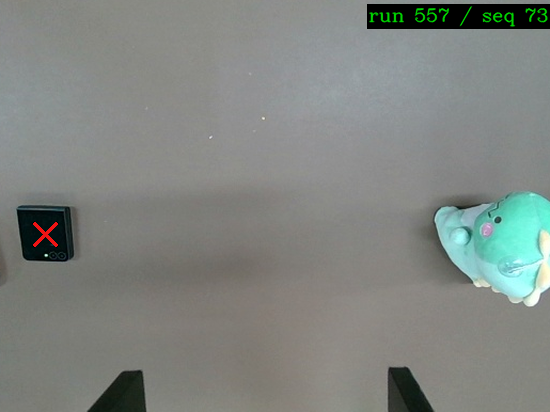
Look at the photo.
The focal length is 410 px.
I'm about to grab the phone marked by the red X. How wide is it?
7.7 centimeters.

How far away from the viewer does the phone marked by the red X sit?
61.0 centimeters.

